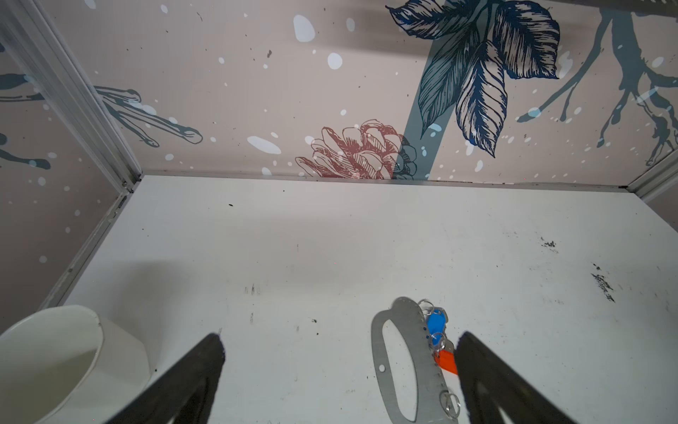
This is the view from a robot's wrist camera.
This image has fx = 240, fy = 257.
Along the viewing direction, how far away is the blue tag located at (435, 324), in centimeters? 34.1 centimeters
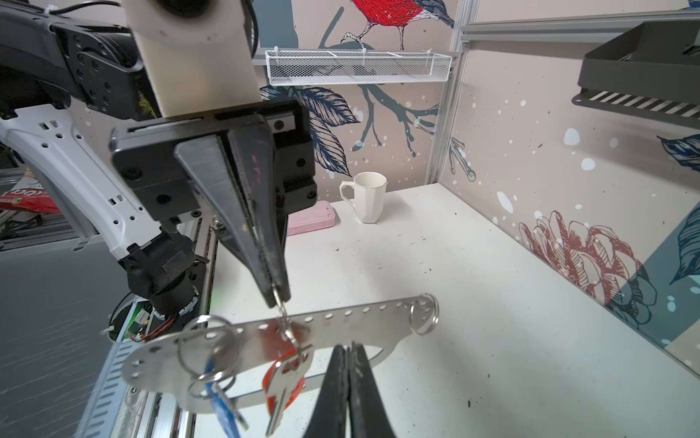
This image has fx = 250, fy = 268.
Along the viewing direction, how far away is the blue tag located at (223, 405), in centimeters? 10.3 centimeters
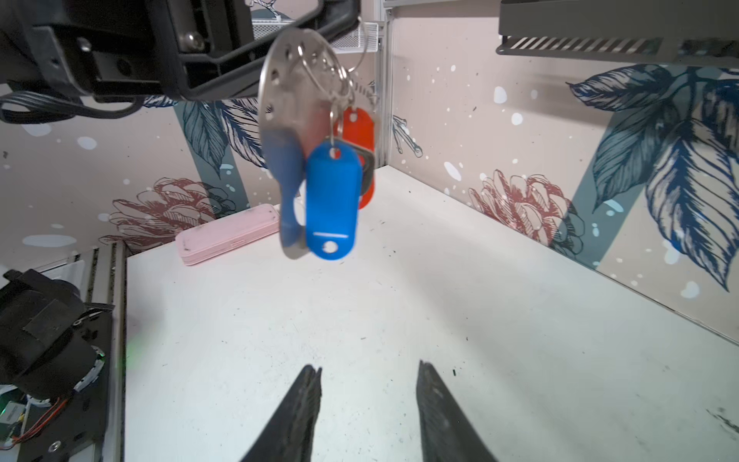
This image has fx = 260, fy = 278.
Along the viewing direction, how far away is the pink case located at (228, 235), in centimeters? 53.4 centimeters
